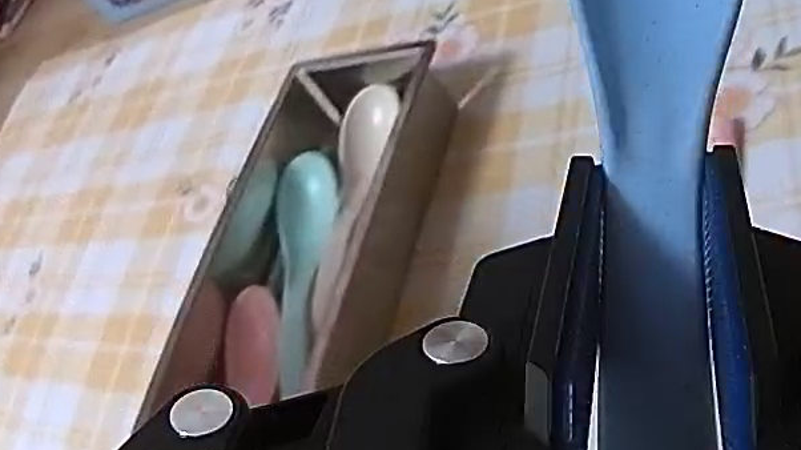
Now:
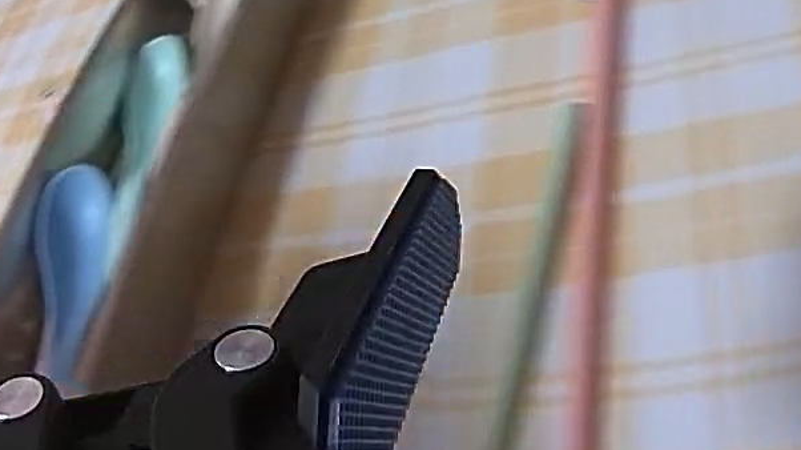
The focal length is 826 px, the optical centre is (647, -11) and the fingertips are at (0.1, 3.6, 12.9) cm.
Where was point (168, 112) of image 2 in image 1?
[324, 231]
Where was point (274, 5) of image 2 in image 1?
[421, 134]
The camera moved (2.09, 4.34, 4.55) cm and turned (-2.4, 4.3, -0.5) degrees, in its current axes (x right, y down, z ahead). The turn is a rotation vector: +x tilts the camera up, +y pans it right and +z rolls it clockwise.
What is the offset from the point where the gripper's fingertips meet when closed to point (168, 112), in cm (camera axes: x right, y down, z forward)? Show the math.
Same point in image 1: (324, 231)
Lens distortion: too large to triangulate
Depth ≈ 29.8 cm
Right of the camera ≈ -19.9 cm
Down from the camera ≈ 5.1 cm
From the fingertips = (right, down, depth) - fingertips = (-19.9, 5.1, 29.8) - (0.1, 3.6, 12.9) = (-20.0, 1.5, 16.9) cm
Is that point where the fingertips would close? no
